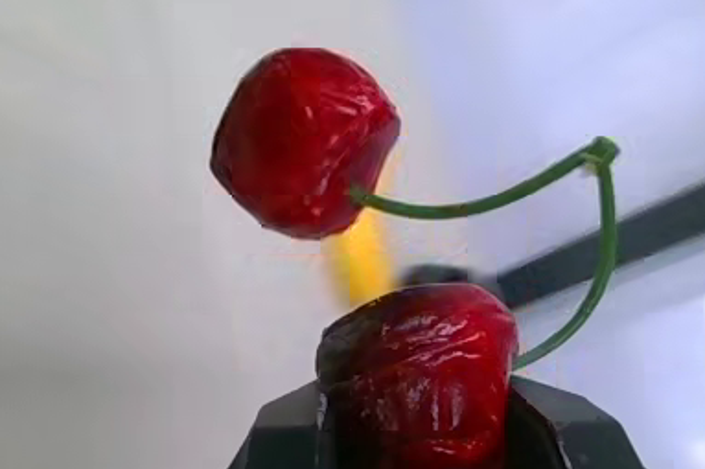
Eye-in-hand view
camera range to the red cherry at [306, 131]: 10.0 cm
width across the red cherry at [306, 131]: 2.4 cm
